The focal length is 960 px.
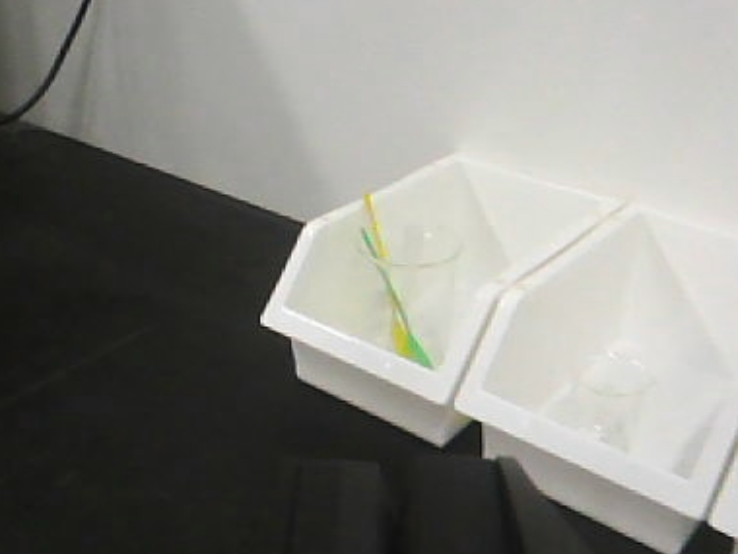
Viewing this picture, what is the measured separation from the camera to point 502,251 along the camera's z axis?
0.804 m

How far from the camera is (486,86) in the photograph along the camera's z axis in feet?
2.557

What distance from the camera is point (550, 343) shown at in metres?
0.630

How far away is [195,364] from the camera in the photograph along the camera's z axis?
761 millimetres

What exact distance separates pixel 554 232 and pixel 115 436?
1.213 feet

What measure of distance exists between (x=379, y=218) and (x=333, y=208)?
0.219m

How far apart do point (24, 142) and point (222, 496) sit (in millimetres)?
696

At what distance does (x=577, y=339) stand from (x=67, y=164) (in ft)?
2.258

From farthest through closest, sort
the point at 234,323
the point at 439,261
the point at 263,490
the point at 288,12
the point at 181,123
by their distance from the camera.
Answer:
the point at 181,123 > the point at 288,12 > the point at 234,323 > the point at 439,261 > the point at 263,490

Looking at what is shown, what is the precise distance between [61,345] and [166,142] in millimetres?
337

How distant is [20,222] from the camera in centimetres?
97.7

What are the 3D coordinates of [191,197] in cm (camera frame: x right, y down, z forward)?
(-18.9, -8.5, 103.5)

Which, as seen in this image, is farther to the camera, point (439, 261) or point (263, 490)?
point (439, 261)

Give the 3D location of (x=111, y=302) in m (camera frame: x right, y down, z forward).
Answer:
(-0.221, 0.022, 0.838)

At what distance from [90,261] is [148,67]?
0.239 meters

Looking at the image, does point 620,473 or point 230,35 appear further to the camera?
point 230,35

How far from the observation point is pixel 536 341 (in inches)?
24.28

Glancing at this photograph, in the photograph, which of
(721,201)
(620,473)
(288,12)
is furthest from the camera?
(288,12)

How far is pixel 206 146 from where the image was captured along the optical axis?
3.321 feet

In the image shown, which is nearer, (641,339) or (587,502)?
(587,502)

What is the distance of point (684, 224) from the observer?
71.1 centimetres

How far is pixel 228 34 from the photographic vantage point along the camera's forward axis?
93.9 centimetres

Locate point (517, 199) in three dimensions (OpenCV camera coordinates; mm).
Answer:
(123, -64, 792)
